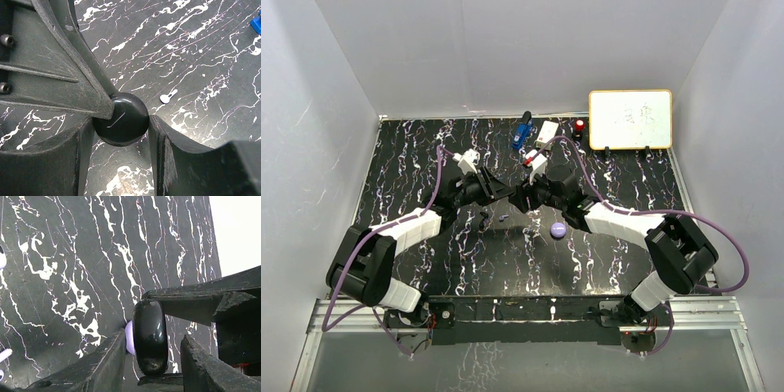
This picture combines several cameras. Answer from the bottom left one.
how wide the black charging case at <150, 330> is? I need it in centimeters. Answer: 1.9 centimeters
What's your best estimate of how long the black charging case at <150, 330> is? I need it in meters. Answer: 0.043 meters
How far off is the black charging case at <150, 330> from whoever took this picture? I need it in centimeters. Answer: 14.2 centimeters
